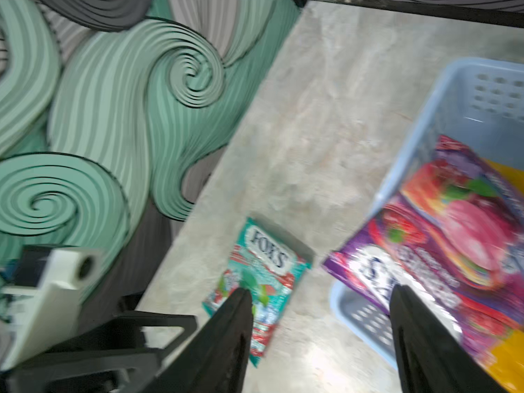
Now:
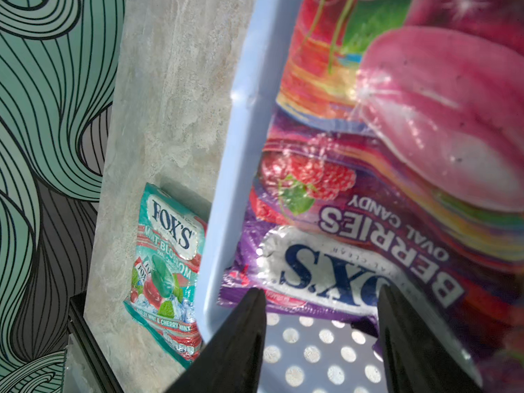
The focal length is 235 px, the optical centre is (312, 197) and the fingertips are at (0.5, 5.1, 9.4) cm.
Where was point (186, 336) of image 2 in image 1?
[262, 334]
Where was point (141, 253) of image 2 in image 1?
[231, 266]
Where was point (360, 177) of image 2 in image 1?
[429, 240]
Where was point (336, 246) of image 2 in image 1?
[395, 269]
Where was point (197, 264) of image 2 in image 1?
[286, 279]
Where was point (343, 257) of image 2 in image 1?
[395, 276]
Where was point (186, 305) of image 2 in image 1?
[270, 309]
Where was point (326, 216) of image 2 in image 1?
[402, 250]
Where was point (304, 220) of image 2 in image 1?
[391, 246]
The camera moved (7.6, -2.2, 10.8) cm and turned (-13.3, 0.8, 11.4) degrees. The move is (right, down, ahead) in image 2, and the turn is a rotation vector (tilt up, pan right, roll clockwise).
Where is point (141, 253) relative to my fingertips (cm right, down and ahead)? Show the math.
Same point in image 1: (231, 266)
Lens distortion: small
Corrected for the turn = (231, 266) rotated by (13.3, -0.8, -11.4) degrees = (241, 224)
Shift in x = 241 − 141 = 100 px
Pixels from centre = 241 − 312 = -71 px
Depth = (focal length × move right − pixels from centre × move ahead) / shift = (235 × 7.6 − (-71) × 10.8) / 100 = (1786 − (-766.8)) / 100 = 2552.8 / 100 = 25.5 cm
Right of the camera ≈ -18.7 cm
Down from the camera ≈ 5.8 cm
Offset = (right, down, depth) − fingertips = (-18.7, 5.8, 25.5) − (0.5, 5.1, 9.4) = (-19.2, 0.7, 16.1) cm
Between the fingers? no
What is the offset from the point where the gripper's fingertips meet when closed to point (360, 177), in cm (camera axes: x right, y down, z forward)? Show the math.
Same point in image 1: (429, 240)
Lens distortion: small
Corrected for the turn = (429, 240) rotated by (13.3, -0.8, -11.4) degrees = (425, 162)
Shift in x = 425 − 360 = 65 px
Pixels from centre = 425 − 312 = 113 px
Depth = (focal length × move right − pixels from centre × move ahead) / shift = (235 × 7.6 − 113 × 10.8) / 65 = (1786 − 1220.4) / 65 = 565.6 / 65 = 8.7 cm
Right of the camera = (x − centre x) × depth / focal length = (360 − 312) × 8.7 / 235 = 1.8 cm
Down from the camera = (y − centre y) × depth / focal length = (177 − 197) × 8.7 / 235 = -0.7 cm
Offset = (right, down, depth) − fingertips = (1.8, -0.7, 8.7) − (0.5, 5.1, 9.4) = (1.3, -5.8, -0.7) cm
Between the fingers? no
